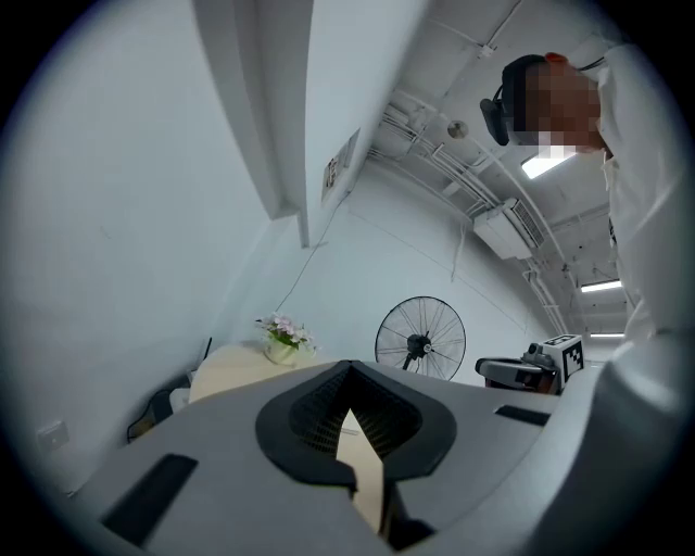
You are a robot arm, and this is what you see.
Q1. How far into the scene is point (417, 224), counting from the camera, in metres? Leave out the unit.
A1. 2.051

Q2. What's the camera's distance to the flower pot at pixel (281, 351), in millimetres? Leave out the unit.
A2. 538

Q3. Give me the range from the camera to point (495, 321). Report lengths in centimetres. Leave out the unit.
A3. 212.4

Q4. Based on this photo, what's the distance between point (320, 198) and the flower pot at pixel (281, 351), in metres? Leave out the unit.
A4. 0.989

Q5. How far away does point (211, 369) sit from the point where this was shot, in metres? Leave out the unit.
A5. 0.305

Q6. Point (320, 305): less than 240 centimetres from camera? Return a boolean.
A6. True

